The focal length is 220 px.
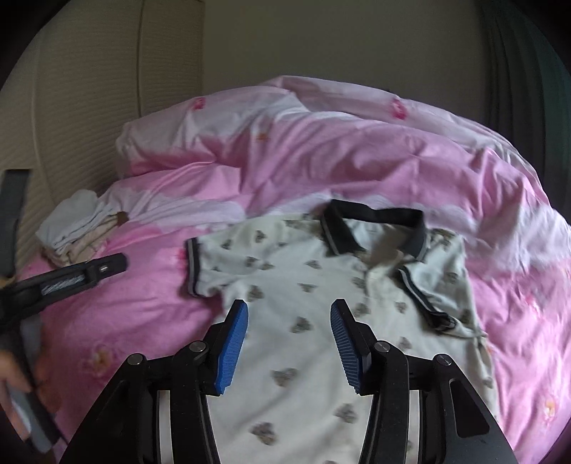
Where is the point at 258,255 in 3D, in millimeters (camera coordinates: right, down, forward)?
(-44, 14, 312)

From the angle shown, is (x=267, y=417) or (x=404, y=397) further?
(x=267, y=417)

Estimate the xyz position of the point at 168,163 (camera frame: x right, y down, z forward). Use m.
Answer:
(-0.359, -0.245, 0.554)

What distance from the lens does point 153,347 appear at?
0.192 m

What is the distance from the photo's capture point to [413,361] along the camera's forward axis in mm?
68

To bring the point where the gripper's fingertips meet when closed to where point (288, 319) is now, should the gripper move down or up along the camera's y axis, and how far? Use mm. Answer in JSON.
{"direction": "down", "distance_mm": 42}

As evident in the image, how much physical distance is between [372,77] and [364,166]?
190.9 cm

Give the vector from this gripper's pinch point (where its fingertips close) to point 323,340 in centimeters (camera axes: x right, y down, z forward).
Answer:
(3.3, 5.7, 7.2)

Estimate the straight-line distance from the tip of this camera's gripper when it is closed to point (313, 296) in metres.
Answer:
0.118

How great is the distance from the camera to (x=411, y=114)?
0.426 meters

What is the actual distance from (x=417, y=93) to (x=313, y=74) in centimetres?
102.8

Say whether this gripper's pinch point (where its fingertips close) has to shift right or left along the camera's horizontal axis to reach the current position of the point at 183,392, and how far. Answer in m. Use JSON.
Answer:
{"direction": "left", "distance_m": 0.033}

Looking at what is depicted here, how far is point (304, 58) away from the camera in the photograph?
151.6cm

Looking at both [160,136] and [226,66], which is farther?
[226,66]

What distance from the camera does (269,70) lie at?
1.638 m

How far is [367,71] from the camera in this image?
148.0 cm

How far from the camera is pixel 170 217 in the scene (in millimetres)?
377

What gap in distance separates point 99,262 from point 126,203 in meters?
0.429

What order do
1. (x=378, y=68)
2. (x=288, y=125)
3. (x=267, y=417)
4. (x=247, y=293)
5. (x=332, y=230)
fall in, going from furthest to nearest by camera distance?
1. (x=378, y=68)
2. (x=288, y=125)
3. (x=332, y=230)
4. (x=247, y=293)
5. (x=267, y=417)

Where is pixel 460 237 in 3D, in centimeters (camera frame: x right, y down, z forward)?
(28.5, -1.4, 28.5)

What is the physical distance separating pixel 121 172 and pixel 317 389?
2.989 feet

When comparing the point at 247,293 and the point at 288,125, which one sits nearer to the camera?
the point at 247,293

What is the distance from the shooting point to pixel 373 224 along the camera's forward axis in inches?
13.61

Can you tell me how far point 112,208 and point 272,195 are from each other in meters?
0.370

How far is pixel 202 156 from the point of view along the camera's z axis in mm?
550

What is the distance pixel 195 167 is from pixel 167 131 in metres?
0.183

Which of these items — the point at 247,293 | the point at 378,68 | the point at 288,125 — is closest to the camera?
the point at 247,293
